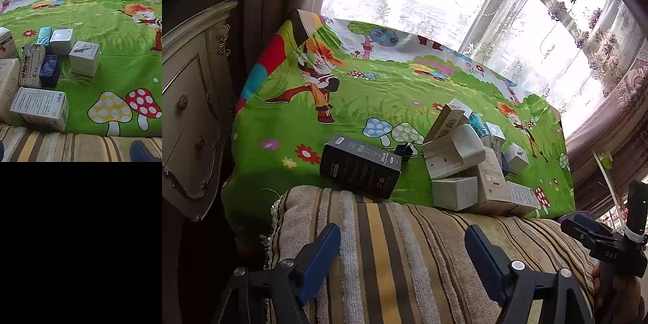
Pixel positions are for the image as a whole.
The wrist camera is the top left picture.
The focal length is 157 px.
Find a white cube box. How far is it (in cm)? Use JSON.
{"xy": [85, 58], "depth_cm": 23.5}
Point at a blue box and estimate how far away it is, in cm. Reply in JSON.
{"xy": [49, 69], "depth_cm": 24.6}
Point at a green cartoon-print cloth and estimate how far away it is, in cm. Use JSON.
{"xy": [141, 58], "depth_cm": 27.2}
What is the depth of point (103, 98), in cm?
23.5
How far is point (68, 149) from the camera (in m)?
0.154
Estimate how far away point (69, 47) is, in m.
0.282
